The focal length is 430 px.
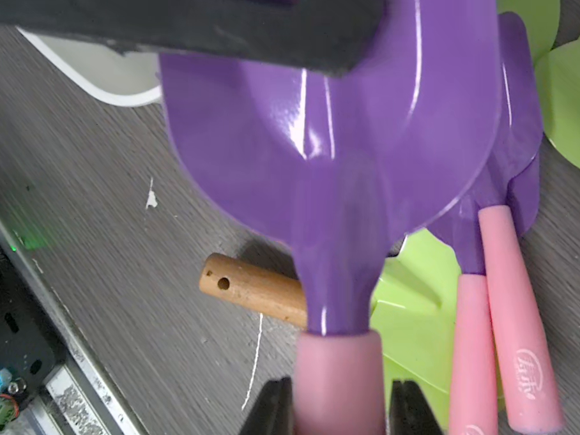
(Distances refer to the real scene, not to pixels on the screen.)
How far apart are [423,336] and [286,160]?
7.42 inches

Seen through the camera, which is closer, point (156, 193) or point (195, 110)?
point (195, 110)

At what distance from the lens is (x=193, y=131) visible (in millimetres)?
89

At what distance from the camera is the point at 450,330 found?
245 mm

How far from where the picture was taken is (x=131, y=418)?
32.7 cm

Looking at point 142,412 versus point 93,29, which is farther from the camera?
point 142,412

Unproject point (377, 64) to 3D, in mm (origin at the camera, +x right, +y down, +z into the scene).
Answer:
(18, -29, 83)

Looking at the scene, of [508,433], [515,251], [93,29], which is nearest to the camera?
[93,29]

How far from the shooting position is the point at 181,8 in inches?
2.87

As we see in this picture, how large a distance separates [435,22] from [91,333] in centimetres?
32.7

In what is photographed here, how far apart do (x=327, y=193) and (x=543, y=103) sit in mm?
195

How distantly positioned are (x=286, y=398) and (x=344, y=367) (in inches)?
0.52

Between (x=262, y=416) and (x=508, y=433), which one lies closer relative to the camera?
(x=262, y=416)

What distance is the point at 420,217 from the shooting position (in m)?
0.09

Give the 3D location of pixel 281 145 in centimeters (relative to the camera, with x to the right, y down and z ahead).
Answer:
(-0.1, -1.5, 9.1)

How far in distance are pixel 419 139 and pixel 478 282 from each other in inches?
6.43

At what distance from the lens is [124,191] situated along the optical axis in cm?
32.7

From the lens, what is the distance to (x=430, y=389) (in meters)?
0.24

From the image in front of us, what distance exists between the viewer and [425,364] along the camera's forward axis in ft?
0.80

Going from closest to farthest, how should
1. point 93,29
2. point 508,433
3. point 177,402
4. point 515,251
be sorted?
point 93,29 < point 515,251 < point 508,433 < point 177,402

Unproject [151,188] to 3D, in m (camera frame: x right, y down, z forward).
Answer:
(-0.095, -0.021, 0.319)

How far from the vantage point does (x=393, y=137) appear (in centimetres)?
8.8

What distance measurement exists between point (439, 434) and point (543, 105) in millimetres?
209
